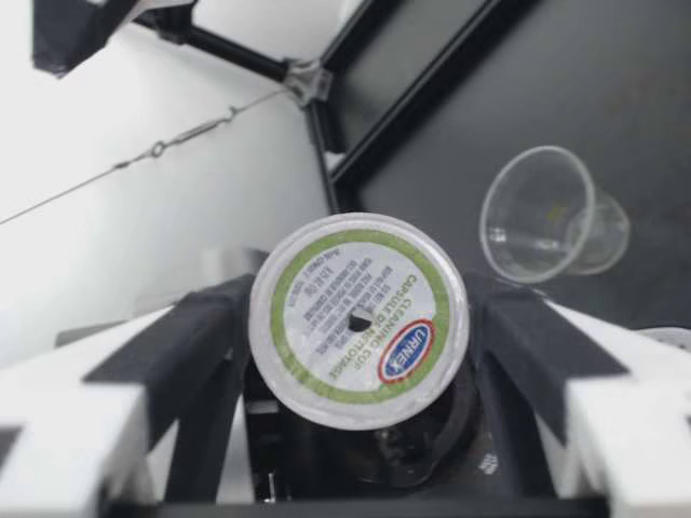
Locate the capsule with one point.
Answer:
(358, 319)

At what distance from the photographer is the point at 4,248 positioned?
0.522m

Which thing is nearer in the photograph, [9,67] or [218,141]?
[9,67]

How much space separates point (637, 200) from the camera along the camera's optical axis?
465mm

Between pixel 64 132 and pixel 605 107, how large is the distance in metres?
0.452

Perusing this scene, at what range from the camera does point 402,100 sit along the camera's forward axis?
66.0 cm

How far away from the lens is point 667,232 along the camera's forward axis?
0.445 meters

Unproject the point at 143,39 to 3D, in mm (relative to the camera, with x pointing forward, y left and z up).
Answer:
(726, 236, 229)

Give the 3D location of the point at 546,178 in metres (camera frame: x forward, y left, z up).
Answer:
(0.479, -0.125, 0.053)

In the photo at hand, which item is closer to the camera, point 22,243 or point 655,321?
point 655,321

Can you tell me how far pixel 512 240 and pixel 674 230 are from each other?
0.104m

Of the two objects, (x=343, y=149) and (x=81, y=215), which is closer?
(x=81, y=215)

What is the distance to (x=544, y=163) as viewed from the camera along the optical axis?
46.5 cm

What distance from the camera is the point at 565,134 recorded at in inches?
20.55

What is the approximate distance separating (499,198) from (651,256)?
0.107m

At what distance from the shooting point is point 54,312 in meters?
0.523

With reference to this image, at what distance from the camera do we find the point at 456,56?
61.9 centimetres

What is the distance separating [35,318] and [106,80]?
26.5 centimetres
